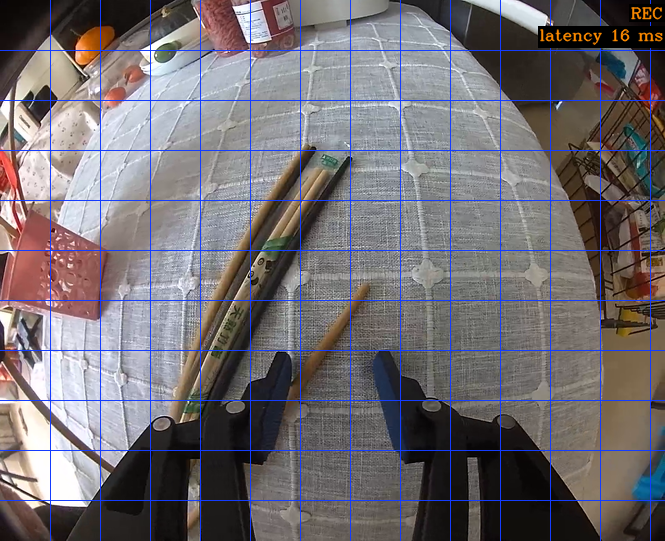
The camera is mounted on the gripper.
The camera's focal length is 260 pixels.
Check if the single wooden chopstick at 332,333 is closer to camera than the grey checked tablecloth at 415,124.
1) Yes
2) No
1

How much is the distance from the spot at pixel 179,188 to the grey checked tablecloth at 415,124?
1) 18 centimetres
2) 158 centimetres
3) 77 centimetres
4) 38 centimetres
1

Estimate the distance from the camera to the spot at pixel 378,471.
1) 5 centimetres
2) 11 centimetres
2

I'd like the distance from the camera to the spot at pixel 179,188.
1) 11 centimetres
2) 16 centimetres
2

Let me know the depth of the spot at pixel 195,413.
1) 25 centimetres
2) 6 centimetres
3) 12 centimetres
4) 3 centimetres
3

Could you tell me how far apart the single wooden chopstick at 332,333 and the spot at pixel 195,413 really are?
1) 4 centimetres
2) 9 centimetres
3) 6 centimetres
2

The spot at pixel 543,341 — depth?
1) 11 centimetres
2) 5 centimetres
1

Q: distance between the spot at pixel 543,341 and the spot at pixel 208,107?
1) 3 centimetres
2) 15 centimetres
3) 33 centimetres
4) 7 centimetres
3

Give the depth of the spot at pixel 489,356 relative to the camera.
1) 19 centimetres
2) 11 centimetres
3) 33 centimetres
2

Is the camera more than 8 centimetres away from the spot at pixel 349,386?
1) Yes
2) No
1

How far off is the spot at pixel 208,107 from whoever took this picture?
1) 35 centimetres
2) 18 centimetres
2

